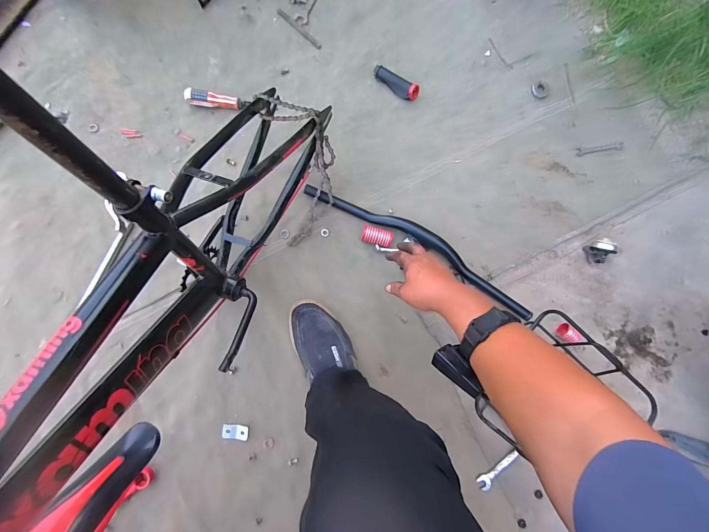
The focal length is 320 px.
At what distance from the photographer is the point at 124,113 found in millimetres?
674

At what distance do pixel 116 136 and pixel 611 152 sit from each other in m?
1.107

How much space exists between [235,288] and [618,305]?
786mm

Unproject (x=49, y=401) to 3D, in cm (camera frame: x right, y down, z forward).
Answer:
(-28.7, 12.8, 29.7)

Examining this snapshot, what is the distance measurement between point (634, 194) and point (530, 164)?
23.2 centimetres

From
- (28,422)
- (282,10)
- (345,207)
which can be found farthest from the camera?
(282,10)

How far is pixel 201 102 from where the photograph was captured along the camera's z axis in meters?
0.659

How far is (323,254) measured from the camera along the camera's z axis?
0.669 metres

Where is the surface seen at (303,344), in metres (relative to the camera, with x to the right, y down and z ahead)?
(-0.095, 0.147, 0.590)

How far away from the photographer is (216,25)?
714mm

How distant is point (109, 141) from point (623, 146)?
1.143 meters

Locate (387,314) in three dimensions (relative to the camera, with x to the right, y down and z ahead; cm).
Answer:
(6.9, 10.0, 65.7)

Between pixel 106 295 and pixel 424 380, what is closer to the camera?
pixel 106 295

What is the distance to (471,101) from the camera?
73.2 centimetres

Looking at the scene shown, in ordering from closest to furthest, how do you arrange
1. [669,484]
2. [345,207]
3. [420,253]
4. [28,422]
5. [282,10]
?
[669,484] → [28,422] → [420,253] → [345,207] → [282,10]

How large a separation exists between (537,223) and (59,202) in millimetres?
987

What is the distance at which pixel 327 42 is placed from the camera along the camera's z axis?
72.6cm

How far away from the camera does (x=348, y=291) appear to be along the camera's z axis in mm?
666

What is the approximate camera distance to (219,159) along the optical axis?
2.184 ft

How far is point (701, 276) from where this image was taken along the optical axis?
2.290 ft

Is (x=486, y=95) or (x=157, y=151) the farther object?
(x=486, y=95)

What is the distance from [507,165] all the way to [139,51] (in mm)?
860
